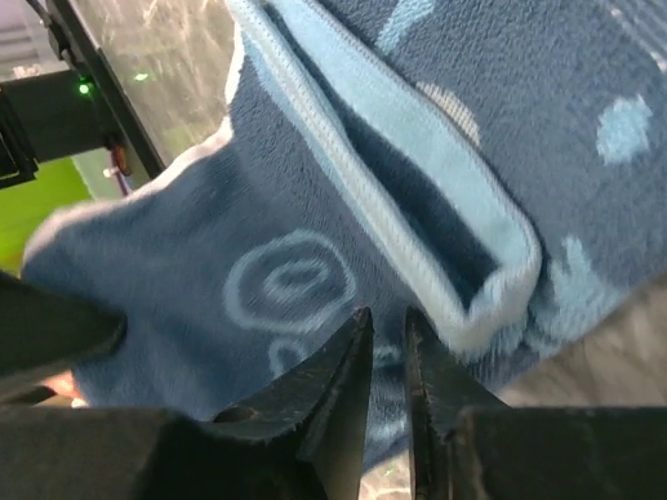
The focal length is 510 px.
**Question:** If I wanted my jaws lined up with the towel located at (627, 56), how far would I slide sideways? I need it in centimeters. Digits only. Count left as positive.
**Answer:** -4.0

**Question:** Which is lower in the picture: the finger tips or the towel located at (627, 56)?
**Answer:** the finger tips

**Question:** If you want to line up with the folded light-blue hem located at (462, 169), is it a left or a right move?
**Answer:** right

